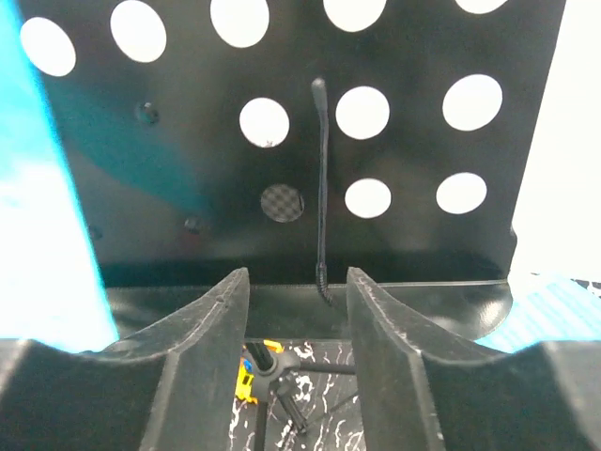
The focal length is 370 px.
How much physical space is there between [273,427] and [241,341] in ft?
1.733

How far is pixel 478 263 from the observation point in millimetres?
194

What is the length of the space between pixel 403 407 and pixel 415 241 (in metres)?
0.126

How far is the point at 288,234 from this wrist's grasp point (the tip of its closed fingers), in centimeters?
5.4

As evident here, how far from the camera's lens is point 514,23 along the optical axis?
12.9cm

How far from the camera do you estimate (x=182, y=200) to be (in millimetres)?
196

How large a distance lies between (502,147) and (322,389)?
1.834 feet

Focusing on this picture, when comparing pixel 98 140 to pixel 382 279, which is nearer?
pixel 98 140

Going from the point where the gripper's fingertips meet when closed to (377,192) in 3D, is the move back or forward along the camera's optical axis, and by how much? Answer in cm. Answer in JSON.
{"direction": "forward", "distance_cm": 2.9}

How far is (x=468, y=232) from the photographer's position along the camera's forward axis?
184 mm

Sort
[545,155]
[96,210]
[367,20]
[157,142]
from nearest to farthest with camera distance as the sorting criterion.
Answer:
[367,20]
[157,142]
[96,210]
[545,155]

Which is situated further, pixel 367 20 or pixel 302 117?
pixel 302 117

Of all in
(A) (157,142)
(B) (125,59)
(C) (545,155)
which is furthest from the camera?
(C) (545,155)

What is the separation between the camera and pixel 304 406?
60.7 centimetres

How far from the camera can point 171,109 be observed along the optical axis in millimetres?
167

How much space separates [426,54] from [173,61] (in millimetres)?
103

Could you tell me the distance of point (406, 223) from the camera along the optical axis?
18.6 cm

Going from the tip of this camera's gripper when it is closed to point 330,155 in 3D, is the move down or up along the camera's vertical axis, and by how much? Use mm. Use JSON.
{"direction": "up", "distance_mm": 54}

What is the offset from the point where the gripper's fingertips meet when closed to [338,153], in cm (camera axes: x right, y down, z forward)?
(1.9, -5.4, 2.0)

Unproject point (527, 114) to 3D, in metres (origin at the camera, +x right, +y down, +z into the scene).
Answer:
(0.092, -0.047, 0.148)

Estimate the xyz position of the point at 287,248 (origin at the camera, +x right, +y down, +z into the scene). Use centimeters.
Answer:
(-0.7, 1.1, 20.6)

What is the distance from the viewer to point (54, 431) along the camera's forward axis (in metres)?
0.042

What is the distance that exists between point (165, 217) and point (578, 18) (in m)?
0.531

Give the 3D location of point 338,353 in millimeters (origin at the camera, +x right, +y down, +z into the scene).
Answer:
(67, 223, 660)

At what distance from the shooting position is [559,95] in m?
0.492

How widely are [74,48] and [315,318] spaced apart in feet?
0.568

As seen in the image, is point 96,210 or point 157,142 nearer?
point 157,142
